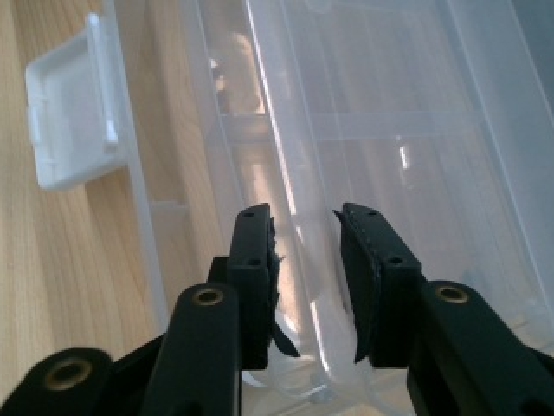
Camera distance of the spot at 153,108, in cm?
Approximately 27.0 centimeters
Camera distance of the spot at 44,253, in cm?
Approximately 21.8 centimeters
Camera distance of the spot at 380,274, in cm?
Approximately 7.9 centimeters
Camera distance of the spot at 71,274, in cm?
Approximately 22.1 centimeters
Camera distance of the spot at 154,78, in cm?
Approximately 27.7 centimeters
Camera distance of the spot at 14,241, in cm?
Approximately 21.4 centimeters
